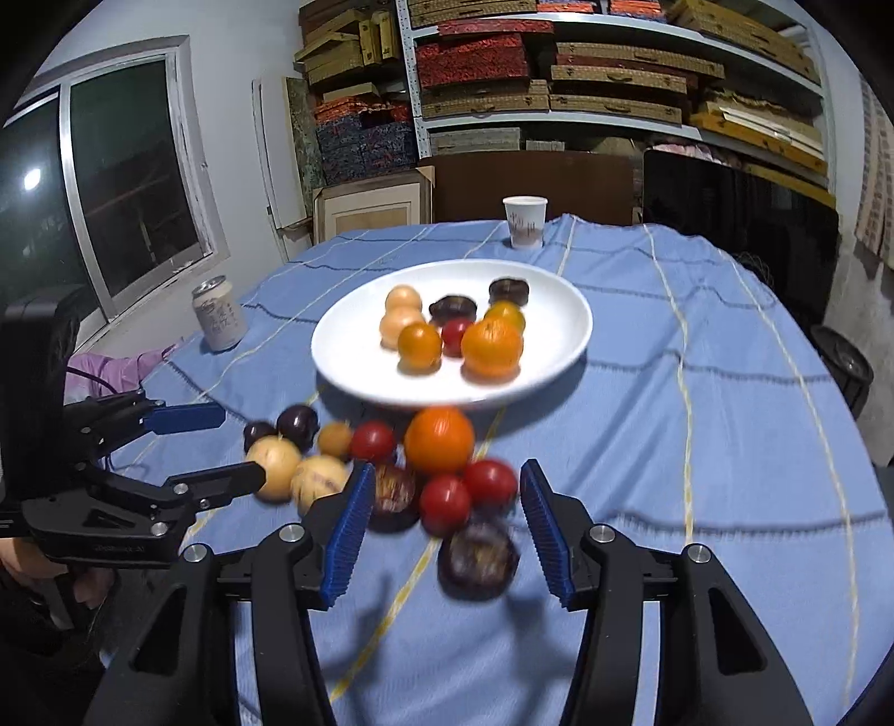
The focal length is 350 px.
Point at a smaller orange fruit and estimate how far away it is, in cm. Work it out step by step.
Location: (419, 345)
Opposite edges: (419, 322), (419, 371)
Apparent size = 371 - 322 = 49 px
Real size: about 4.0 cm
Distance = focal length * real size / apparent size = 350 * 4.0 / 49 = 28.6 cm
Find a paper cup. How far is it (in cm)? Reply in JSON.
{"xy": [524, 221], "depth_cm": 50.1}
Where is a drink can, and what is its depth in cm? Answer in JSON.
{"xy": [218, 321], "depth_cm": 36.7}
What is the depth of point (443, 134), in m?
1.217
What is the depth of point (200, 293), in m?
0.346
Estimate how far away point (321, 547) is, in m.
0.075
